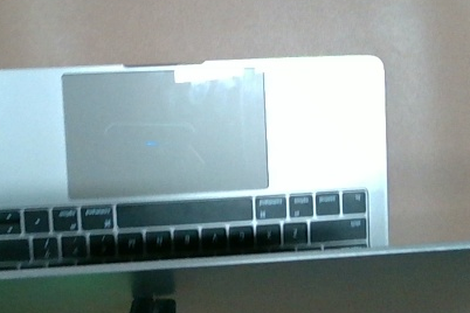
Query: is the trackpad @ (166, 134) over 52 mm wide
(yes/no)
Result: Yes
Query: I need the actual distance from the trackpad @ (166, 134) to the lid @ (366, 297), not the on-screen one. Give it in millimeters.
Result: Roughly 160 mm
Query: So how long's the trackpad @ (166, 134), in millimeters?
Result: Roughly 134 mm
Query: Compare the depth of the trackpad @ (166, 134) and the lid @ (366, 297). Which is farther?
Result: The trackpad
